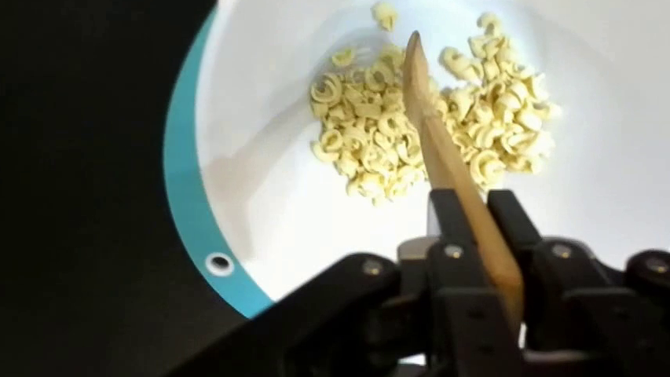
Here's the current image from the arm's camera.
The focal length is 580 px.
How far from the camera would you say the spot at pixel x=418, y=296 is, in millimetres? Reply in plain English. The estimated depth of the spot at pixel x=418, y=296 from the camera is 121 millimetres.
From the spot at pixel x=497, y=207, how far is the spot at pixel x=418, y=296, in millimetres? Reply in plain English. A string stretched from the spot at pixel x=497, y=207 to the spot at pixel x=418, y=296 would measure 47 millimetres.
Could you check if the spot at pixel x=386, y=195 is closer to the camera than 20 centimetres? No
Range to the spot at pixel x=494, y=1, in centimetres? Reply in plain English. Relative to the camera, the spot at pixel x=494, y=1 sits at a depth of 40.8 centimetres.
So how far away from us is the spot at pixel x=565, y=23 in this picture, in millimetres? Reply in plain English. The spot at pixel x=565, y=23 is at a depth of 388 millimetres.
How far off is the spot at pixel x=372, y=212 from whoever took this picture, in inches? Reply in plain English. In this image, the depth of the spot at pixel x=372, y=212 is roughly 16.2 inches.
